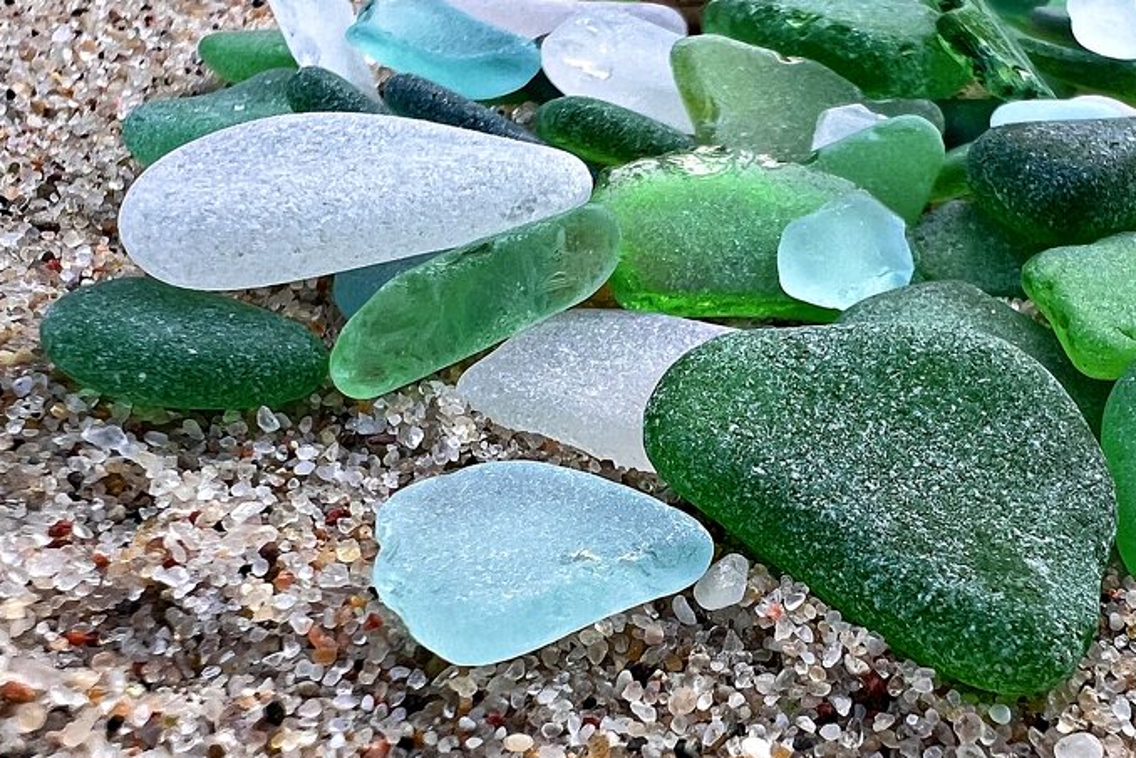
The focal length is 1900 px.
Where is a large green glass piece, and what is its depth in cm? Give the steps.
Position in the image: (900, 488)
Edge pixels: (672, 368), (1101, 592)
Size in the image = sqrt((1101 - 672)**2 + (592 - 368)**2) = 484 px
Physical size ~ 2.9 cm
Distance = focal length * physical size / size in the image = 1900 * 2.9 / 484 = 11.4 cm
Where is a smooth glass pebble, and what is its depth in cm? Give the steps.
Position in the image: (332, 198)
Edge pixels: (118, 220), (587, 170)
Size in the image = sqrt((587 - 118)**2 + (220 - 170)**2) = 472 px
Physical size ~ 3.2 cm
Distance = focal length * physical size / size in the image = 1900 * 3.2 / 472 = 12.9 cm
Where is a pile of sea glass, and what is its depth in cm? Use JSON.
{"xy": [835, 299], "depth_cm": 13.4}
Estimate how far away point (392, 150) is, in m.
0.133
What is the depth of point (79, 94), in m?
0.160
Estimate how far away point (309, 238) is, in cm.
12.9
